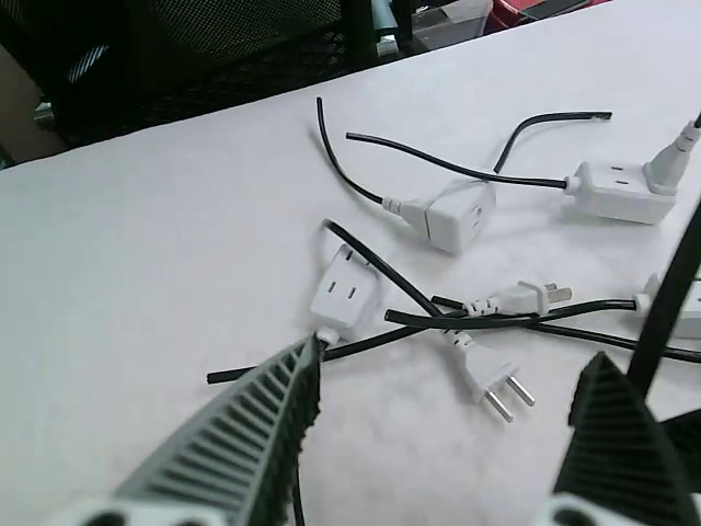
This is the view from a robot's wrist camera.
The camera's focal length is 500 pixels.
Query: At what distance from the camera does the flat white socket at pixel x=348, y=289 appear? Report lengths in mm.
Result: 238 mm
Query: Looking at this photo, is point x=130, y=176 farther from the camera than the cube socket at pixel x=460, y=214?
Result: yep
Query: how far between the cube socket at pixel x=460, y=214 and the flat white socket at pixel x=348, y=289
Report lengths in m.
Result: 0.065 m
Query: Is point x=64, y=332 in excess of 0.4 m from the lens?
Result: nope
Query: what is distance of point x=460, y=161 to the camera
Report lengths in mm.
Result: 280 mm
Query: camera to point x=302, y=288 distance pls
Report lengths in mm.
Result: 247 mm
